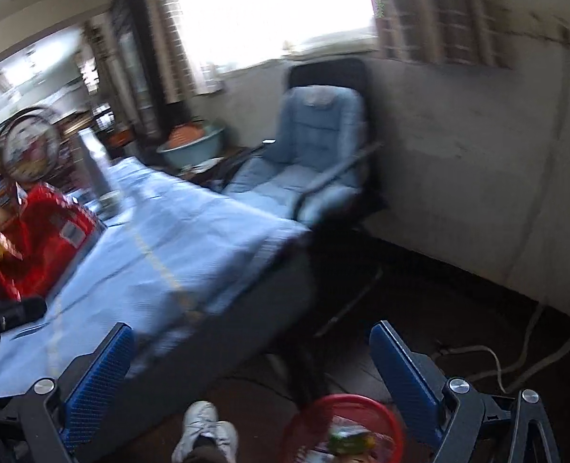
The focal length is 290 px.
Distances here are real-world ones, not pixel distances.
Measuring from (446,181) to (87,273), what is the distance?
100.3cm

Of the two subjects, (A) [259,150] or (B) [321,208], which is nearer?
(B) [321,208]

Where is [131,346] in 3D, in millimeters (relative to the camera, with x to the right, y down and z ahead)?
(-60, 45, 97)

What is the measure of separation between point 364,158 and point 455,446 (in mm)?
868

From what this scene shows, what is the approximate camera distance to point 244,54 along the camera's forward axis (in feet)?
3.97

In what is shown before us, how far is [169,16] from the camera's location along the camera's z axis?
1.11 m

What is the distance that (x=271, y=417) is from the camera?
82.1 centimetres

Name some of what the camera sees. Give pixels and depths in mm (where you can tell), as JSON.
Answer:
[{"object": "blue padded chair", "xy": [314, 148], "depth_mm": 1055}, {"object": "red mesh basket", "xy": [347, 398]}, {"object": "metal bottle", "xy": [95, 162], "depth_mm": 520}]

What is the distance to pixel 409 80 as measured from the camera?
2.523 ft

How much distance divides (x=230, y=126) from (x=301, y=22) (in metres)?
0.84

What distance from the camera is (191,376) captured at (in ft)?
0.87

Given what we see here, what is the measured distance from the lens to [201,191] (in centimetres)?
45.1

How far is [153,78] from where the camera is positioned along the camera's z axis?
1.58m

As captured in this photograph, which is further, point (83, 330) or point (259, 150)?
point (259, 150)

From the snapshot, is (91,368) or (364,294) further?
(364,294)

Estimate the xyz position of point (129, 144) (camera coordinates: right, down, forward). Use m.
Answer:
(-1.691, -0.982, 2.795)

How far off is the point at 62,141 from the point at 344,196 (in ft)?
2.83

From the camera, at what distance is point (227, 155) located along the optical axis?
1.58 m
